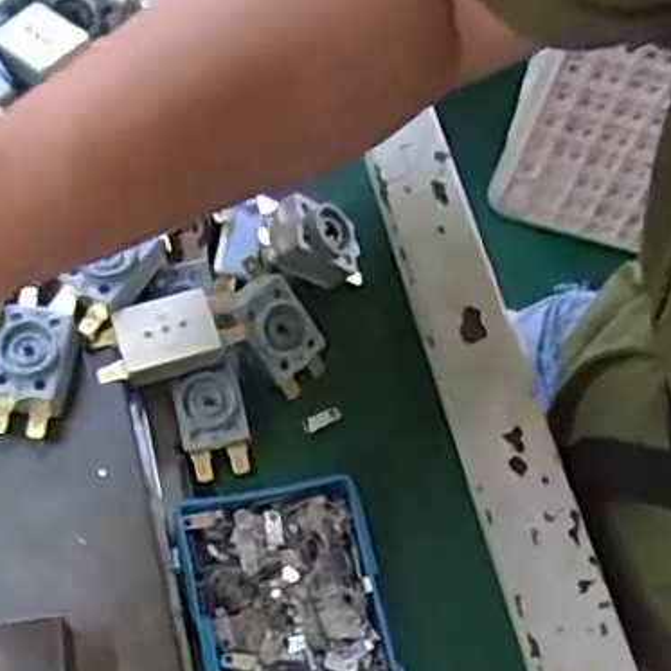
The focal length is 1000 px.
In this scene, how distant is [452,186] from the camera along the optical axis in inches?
18.86

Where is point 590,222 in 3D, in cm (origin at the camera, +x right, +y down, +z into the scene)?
(30.7, -13.5, 128.6)

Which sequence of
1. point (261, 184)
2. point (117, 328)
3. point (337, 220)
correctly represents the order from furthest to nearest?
point (337, 220) → point (117, 328) → point (261, 184)

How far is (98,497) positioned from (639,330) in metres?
0.257

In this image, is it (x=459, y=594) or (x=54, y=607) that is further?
(x=459, y=594)

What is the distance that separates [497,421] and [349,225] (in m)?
0.104

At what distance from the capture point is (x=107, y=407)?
378mm

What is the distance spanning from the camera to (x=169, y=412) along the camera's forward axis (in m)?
0.399

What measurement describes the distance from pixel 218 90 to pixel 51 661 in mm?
186

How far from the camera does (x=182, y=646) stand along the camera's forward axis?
0.345 meters

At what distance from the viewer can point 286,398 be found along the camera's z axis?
424 mm

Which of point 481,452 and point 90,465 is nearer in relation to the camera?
point 90,465

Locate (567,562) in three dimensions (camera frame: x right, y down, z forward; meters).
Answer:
(0.090, 0.089, 0.398)

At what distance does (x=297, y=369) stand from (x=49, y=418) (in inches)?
4.11

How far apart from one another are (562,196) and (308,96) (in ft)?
3.231

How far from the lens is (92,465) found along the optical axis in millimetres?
366

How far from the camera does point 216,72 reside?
288mm

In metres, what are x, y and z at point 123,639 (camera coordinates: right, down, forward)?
(-0.075, 0.107, 0.340)

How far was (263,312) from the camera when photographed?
40.1cm

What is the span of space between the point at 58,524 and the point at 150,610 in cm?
4.7

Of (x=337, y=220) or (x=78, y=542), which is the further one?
(x=337, y=220)

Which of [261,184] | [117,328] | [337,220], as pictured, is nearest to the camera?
[261,184]

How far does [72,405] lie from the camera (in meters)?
0.374
